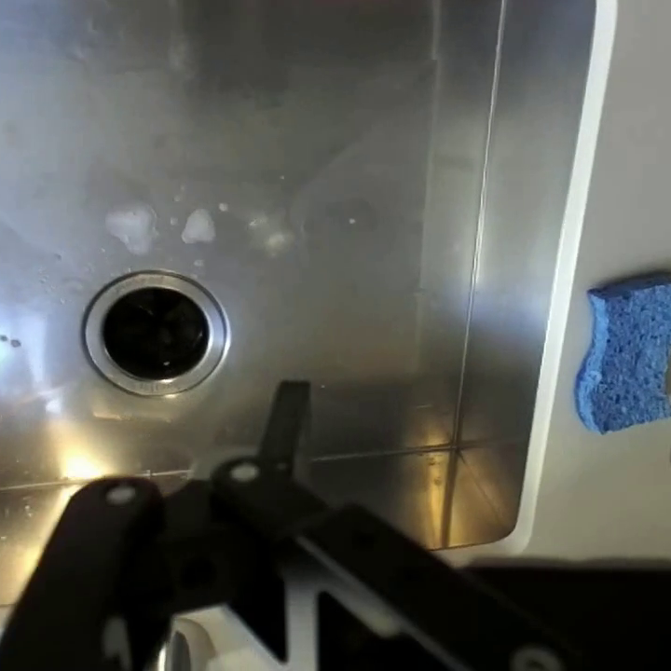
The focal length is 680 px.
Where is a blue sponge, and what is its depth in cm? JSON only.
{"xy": [635, 355], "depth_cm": 45.1}
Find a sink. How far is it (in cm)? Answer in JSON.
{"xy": [321, 112], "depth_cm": 53.9}
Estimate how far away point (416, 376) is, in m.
0.657
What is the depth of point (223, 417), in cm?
62.6
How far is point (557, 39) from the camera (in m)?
0.462
